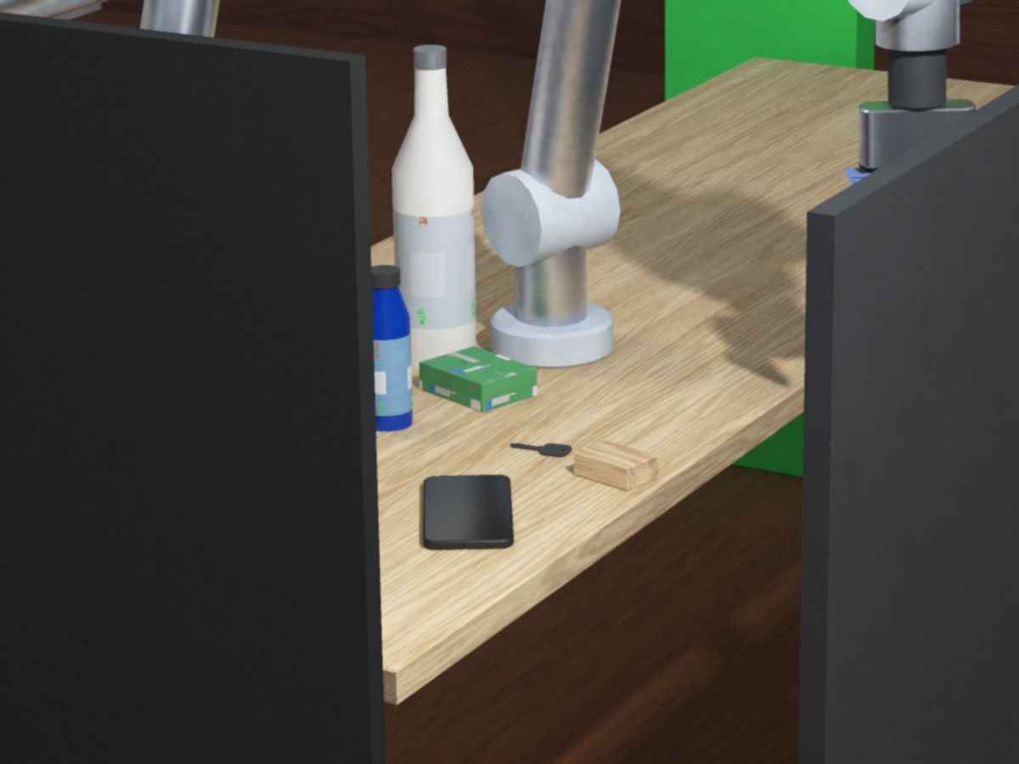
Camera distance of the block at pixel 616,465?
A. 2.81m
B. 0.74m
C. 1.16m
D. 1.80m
A
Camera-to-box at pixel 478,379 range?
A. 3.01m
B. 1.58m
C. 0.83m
A
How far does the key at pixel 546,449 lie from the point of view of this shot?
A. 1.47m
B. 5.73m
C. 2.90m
C
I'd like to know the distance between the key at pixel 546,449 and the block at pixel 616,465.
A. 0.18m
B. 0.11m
B
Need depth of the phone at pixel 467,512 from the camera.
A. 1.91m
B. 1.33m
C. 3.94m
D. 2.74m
D
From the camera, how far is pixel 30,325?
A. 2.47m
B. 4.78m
A
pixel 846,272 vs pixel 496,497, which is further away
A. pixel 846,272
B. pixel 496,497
B
